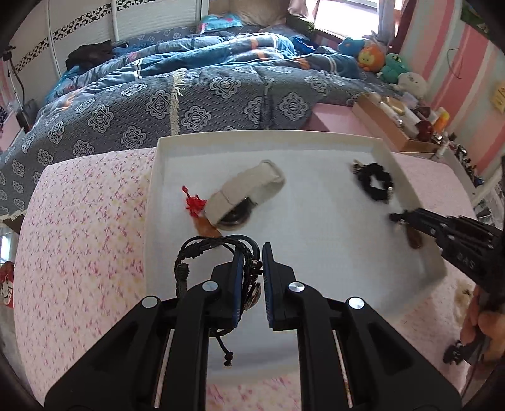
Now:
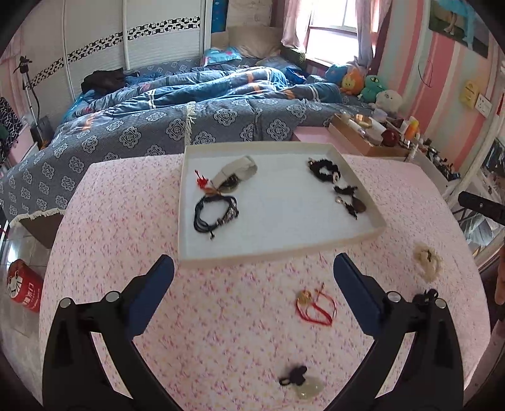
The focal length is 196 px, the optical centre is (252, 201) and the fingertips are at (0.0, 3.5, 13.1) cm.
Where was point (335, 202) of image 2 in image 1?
[392, 236]
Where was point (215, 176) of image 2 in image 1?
[211, 197]
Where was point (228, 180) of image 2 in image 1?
[236, 209]
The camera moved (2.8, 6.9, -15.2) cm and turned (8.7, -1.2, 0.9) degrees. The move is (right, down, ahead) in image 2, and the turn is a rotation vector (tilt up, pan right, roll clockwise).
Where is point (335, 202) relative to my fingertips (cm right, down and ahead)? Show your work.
Match in image 1: (392, 236)
Lens distortion: too large to triangulate
Depth: about 33.9 cm
Right of the camera: about 15.4 cm
Down from the camera: about 0.2 cm
From the fingertips = (right, down, depth) - fingertips = (15.4, 0.2, 33.9) - (0.0, 3.5, 13.1) = (15.4, -3.3, 20.8) cm
If I closed now, would that point be between the fingertips? no
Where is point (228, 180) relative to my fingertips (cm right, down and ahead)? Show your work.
Match in image 1: (236, 209)
Lens distortion: small
With the camera's turn undone = (236, 209) rotated by (-8.7, 1.2, -0.9) degrees = (240, 239)
Parallax in y = 239 - 180 = 59 px
Pixels from centre = 239 - 201 = 38 px
Depth = (focal length * move down - pixels from centre * move ahead) / parallax = (196 * 6.9 - 38 * (-15.2)) / 59 = (1352.4 - (-577.6)) / 59 = 1930 / 59 = 32.7 cm
Right of the camera: about -3.9 cm
Down from the camera: about -3.7 cm
From the fingertips = (right, down, depth) - fingertips = (-3.9, -3.7, 32.7) - (0.0, 3.5, 13.1) = (-3.9, -7.2, 19.6) cm
If I closed now, would that point be between the fingertips? no
